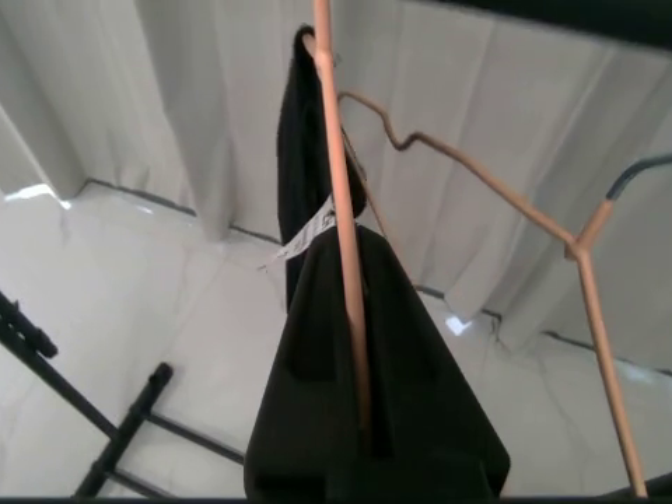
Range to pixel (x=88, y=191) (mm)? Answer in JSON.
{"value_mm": 1509}
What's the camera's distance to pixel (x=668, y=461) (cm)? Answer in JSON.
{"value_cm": 113.0}
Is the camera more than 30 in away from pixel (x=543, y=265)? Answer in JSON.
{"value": true}
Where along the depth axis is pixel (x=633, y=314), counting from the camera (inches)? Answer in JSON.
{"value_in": 44.1}
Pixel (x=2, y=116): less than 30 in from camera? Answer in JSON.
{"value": false}
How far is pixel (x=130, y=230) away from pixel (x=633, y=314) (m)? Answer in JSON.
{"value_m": 1.424}
